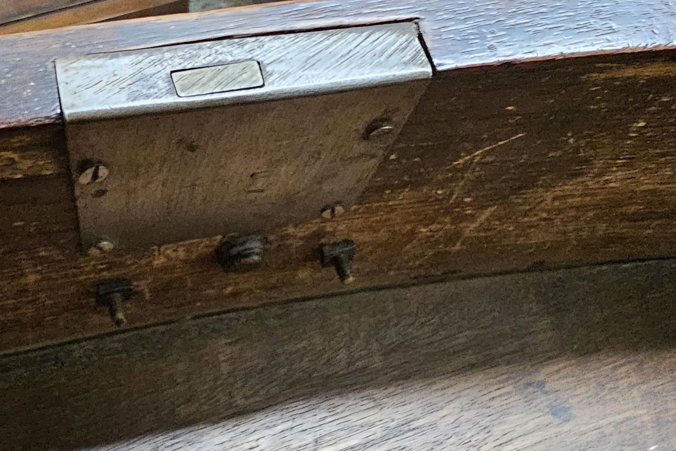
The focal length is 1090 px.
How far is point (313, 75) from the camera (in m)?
0.214
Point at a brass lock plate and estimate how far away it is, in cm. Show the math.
Location: (234, 130)
Edge pixels: (73, 167), (427, 84)
Size in pixels = √((427 − 73)² + (167 − 84)²) = 364 px
Actual size ≈ 7.4 cm
Depth = focal length × actual size ÷ size in pixels = 1090 × 7.4 ÷ 364 = 22.2 cm
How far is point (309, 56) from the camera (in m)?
0.216
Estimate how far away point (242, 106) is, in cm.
21.3
